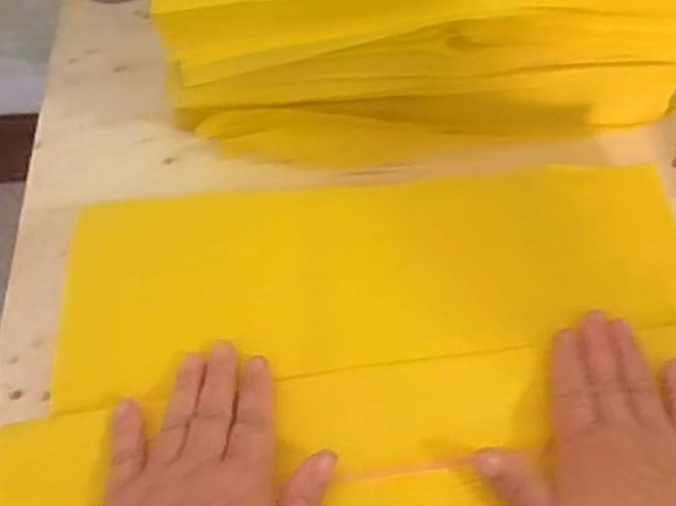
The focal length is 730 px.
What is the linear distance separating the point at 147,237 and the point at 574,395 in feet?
0.810

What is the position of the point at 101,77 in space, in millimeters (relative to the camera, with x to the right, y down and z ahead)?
(-178, -134, 568)

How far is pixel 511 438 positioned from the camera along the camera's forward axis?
36.0cm

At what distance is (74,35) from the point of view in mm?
606

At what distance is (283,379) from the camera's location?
387mm

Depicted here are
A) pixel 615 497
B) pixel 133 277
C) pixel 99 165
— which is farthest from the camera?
pixel 99 165

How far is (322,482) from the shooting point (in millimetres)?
335

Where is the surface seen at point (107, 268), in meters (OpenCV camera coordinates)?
(-0.124, 0.008, 0.413)

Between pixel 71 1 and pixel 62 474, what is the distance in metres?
0.416

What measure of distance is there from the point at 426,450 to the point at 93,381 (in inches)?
6.89

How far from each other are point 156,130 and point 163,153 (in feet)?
0.072

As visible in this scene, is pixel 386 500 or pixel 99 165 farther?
pixel 99 165

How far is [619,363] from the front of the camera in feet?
1.223

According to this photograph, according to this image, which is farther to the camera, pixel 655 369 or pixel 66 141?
pixel 66 141

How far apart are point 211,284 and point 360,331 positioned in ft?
0.289

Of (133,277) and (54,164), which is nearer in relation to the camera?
(133,277)

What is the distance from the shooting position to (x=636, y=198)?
433mm

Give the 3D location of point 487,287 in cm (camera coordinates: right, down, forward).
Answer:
(9.0, 2.1, 42.9)

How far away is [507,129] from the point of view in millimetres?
518

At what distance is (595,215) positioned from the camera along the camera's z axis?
435 mm

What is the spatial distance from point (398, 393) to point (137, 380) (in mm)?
137

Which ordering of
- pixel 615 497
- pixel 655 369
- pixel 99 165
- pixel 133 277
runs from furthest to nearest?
1. pixel 99 165
2. pixel 133 277
3. pixel 655 369
4. pixel 615 497

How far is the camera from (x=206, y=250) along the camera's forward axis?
0.424 meters
